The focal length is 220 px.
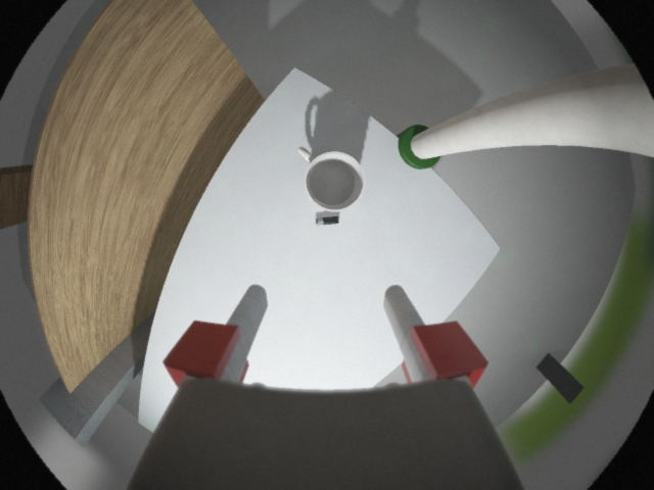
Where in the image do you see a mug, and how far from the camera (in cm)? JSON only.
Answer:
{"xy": [333, 180], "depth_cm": 40.2}

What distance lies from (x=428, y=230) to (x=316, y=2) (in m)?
1.56

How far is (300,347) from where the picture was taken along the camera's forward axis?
0.50 metres

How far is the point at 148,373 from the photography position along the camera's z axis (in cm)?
55.2

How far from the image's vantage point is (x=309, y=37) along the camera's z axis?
0.88m

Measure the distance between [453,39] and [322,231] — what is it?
164.9 cm

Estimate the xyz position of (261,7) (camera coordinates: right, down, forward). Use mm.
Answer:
(-422, -1520, 783)

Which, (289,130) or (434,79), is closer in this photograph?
(289,130)

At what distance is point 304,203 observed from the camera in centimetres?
41.6

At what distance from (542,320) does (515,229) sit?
129.5cm

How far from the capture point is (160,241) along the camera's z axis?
2.604 feet

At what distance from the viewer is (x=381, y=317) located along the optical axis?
19.09 inches

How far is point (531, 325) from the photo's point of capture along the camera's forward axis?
1447 mm

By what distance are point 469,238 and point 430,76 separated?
1.14 m

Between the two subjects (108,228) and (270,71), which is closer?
(108,228)

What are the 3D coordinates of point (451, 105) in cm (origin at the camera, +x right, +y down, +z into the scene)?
(73.5, -82.6, 99.0)

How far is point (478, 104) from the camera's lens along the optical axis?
0.98 m

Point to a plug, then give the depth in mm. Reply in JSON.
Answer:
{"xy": [327, 221], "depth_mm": 413}

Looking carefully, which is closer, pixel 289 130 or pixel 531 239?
pixel 289 130
